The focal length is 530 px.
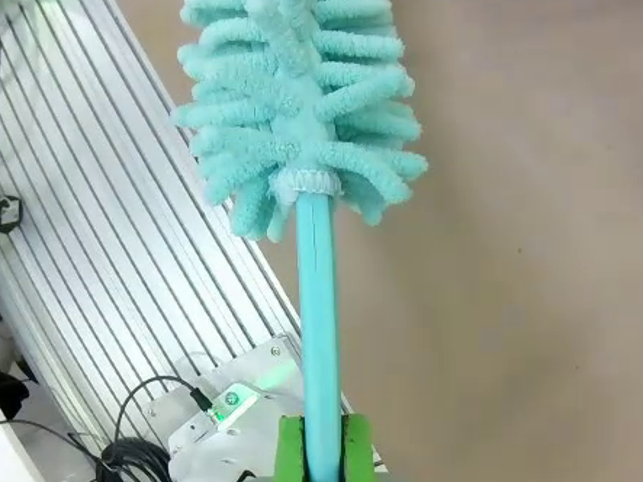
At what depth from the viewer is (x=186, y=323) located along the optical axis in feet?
2.00

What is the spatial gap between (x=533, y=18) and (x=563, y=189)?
0.13 metres

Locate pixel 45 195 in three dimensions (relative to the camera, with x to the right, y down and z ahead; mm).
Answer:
(-372, -69, 640)

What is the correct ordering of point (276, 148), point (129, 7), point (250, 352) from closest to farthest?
point (276, 148) → point (129, 7) → point (250, 352)

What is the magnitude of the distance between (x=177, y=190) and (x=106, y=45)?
0.695 feet

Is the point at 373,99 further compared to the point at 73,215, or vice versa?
the point at 73,215

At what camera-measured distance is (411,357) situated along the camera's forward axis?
0.40m

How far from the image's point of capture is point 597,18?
320 mm

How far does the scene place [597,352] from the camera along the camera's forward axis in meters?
0.36

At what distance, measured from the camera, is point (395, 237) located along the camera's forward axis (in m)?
0.39

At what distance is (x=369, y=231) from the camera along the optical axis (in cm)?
39.3

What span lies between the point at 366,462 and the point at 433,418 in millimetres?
311

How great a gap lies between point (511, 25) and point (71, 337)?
25.84 inches

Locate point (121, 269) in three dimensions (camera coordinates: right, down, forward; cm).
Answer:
(-25.2, 3.3, 62.4)

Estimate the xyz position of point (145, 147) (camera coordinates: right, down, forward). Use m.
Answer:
(-0.205, -0.113, 0.587)

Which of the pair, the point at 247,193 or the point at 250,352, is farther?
the point at 250,352

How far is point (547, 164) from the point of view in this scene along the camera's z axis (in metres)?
0.35

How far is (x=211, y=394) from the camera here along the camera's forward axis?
1.984 ft

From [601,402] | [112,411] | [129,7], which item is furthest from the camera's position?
[112,411]

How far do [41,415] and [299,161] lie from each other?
0.80 meters

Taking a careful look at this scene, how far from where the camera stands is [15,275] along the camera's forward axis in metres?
0.68

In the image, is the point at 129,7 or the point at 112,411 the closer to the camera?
the point at 129,7
